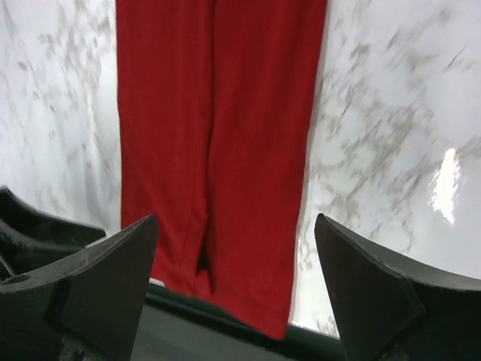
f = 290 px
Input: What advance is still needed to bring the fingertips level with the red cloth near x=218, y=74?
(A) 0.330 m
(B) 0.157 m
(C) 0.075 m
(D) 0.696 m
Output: B
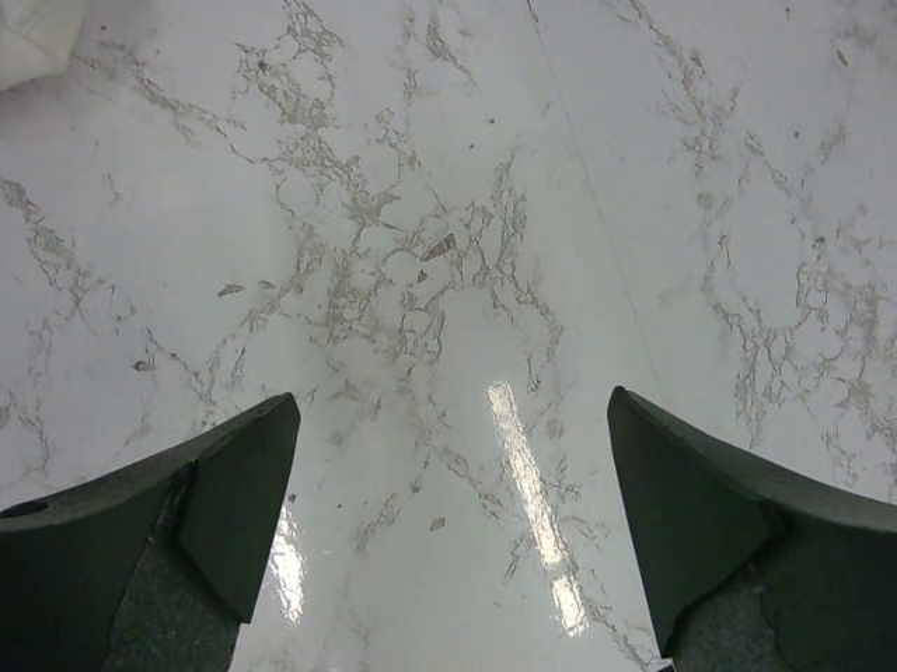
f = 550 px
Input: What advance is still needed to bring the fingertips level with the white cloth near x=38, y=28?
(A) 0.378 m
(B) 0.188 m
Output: B
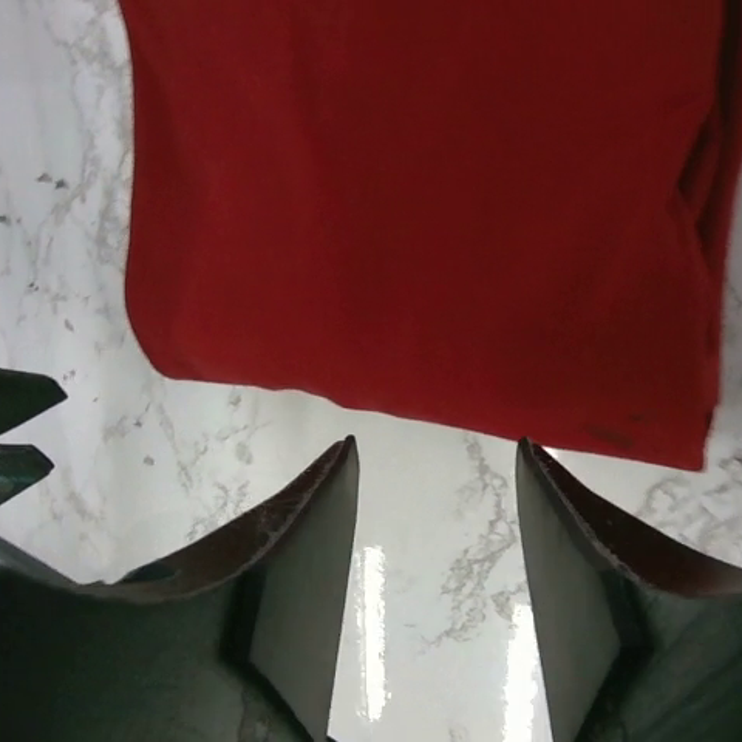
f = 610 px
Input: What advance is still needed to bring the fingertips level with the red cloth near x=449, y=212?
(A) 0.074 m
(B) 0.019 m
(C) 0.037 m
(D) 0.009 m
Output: A
